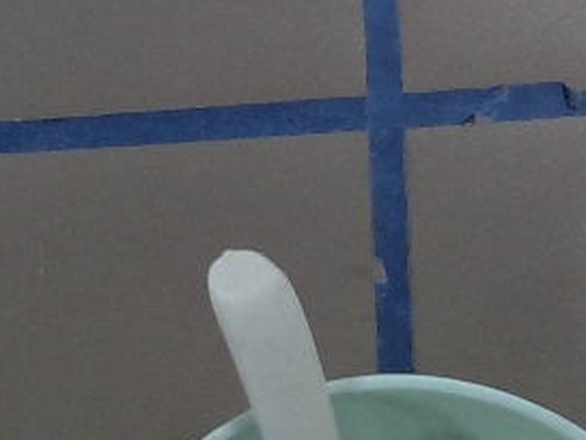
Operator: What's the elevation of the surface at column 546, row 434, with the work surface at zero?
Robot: around 4.7 cm
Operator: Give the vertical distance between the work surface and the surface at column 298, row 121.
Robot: around 0.0 cm
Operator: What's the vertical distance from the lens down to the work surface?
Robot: around 26.7 cm
